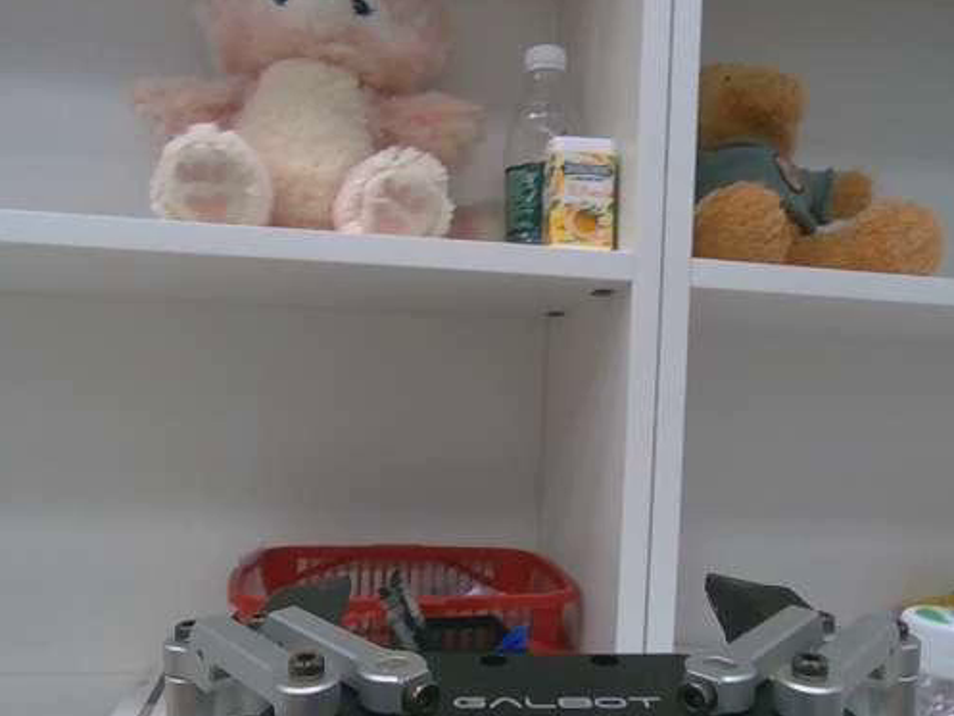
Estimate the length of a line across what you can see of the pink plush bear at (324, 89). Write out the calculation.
Actual span ≈ 19.9 cm
Edges: (178, 79), (456, 98)
Apparent span = sqrt((456 - 178)^2 + (98 - 79)^2) = 279 px
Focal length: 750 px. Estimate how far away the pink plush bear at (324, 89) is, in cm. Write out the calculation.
Distance = focal length * actual span / apparent span = 750 * 19.9 / 279 = 53.5 cm
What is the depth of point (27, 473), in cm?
62.9
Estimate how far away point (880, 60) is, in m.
0.75
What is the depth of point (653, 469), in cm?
47.0
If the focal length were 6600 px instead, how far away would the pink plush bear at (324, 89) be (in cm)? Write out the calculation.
Distance = focal length * actual span / apparent span = 6600 * 19.9 / 279 = 470.8 cm
